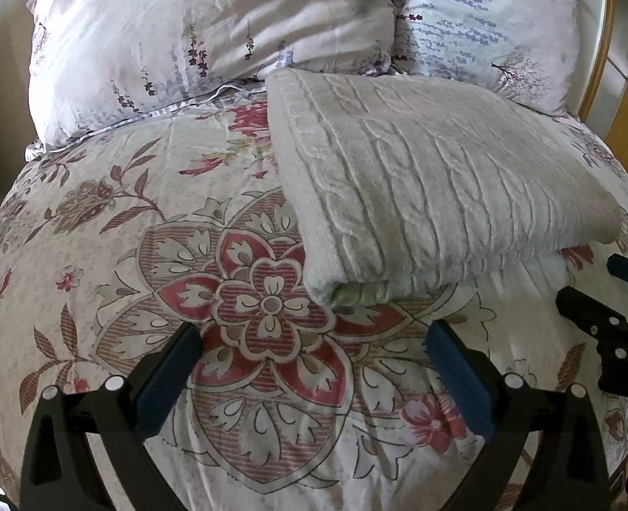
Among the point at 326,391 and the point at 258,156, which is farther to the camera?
the point at 258,156

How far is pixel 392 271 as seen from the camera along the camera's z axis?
0.315 ft

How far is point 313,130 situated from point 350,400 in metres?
0.116

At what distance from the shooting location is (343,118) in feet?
0.388

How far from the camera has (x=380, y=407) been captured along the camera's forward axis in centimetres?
9.2

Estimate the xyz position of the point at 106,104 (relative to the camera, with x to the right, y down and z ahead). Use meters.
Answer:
(-0.244, -0.174, 0.211)

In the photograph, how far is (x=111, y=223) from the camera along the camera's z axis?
15.5 centimetres

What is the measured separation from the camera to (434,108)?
137 millimetres

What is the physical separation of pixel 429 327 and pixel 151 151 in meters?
0.261

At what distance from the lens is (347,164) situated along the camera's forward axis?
0.104 meters

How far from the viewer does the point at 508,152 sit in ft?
0.376

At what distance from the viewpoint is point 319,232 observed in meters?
0.095

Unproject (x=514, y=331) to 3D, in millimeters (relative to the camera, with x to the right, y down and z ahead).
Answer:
(99, 38, 104)

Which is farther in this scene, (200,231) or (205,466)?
(200,231)

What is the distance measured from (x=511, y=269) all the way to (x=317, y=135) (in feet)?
0.418

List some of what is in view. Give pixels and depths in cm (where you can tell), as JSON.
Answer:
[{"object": "folded cable-knit sweater", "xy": [441, 191]}, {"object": "floral bedspread", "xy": [139, 235], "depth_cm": 14.7}]

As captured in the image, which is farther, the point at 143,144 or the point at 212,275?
the point at 143,144

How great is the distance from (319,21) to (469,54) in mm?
218
